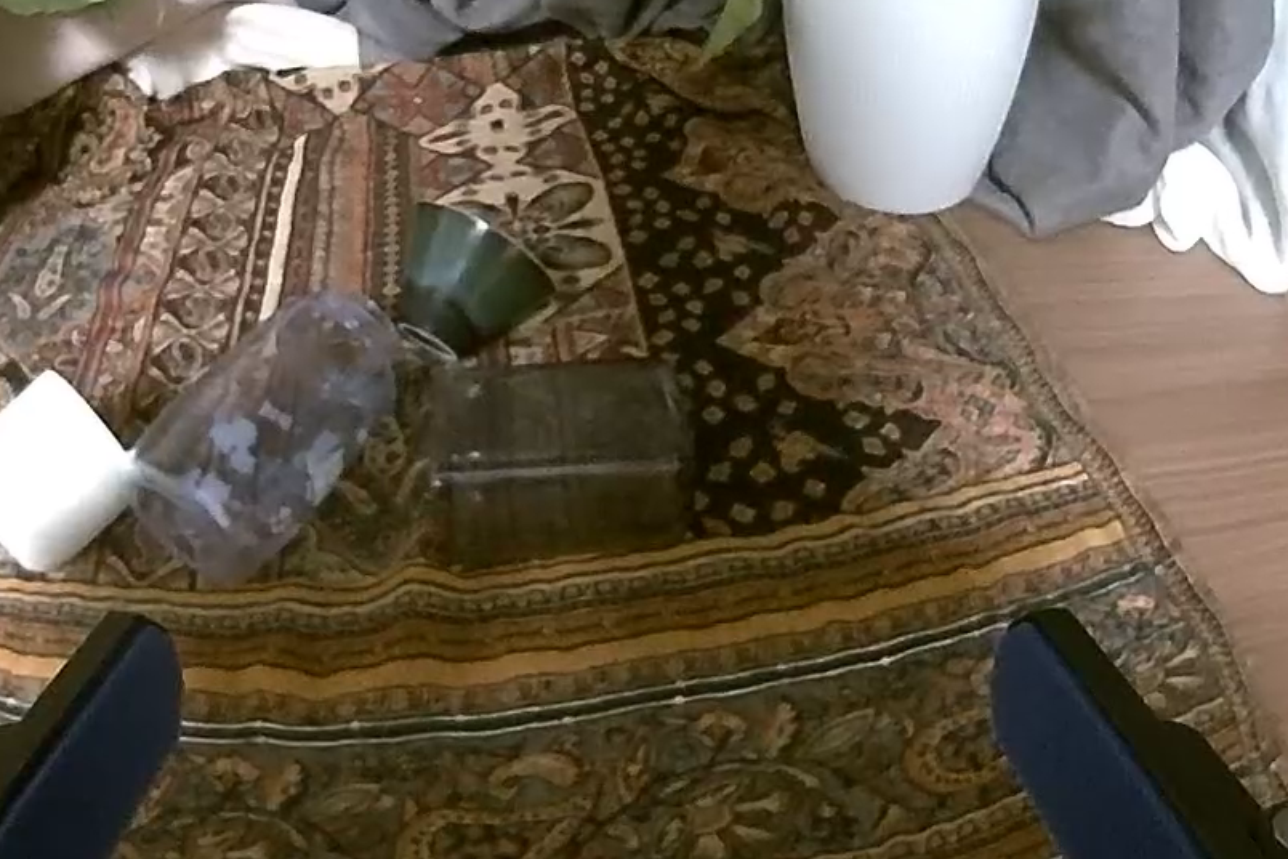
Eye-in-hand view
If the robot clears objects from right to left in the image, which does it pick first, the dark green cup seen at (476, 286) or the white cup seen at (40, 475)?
the dark green cup

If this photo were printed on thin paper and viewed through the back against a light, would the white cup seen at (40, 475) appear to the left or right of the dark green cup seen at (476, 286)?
right

